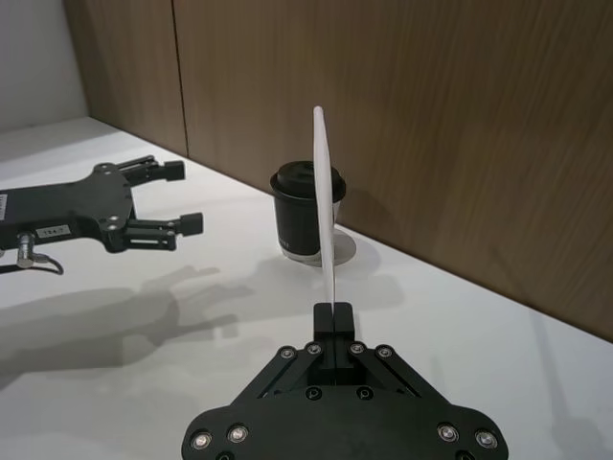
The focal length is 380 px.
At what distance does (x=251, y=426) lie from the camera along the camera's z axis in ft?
0.343

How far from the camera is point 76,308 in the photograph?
37.1 centimetres

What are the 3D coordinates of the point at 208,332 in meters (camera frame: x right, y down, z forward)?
(-0.095, 0.097, 0.358)

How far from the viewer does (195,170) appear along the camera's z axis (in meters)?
0.646

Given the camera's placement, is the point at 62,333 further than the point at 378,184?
No

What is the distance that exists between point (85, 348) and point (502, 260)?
1.424ft

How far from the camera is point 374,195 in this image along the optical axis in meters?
0.485

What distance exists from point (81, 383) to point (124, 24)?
22.73 inches

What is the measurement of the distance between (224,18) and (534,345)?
0.539 m

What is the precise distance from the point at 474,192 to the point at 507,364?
0.580 feet

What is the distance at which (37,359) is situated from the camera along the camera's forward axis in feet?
1.055

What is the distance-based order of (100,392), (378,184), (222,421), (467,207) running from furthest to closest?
(378,184) > (467,207) > (100,392) > (222,421)

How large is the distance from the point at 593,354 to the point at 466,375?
5.62 inches

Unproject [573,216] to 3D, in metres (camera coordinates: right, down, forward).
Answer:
(0.256, -0.014, 0.360)

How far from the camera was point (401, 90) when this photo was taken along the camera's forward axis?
405mm

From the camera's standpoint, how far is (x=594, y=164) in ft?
1.090

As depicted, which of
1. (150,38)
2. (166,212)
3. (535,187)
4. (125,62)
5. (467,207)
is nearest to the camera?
(535,187)

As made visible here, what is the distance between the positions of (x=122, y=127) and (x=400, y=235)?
2.008ft

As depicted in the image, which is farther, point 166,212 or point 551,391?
point 166,212

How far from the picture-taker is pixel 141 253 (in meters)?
0.446

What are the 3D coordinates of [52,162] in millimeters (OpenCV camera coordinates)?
(-432, -114, 629)

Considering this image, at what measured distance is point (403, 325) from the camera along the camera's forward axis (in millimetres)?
384

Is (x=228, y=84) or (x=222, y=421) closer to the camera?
(x=222, y=421)
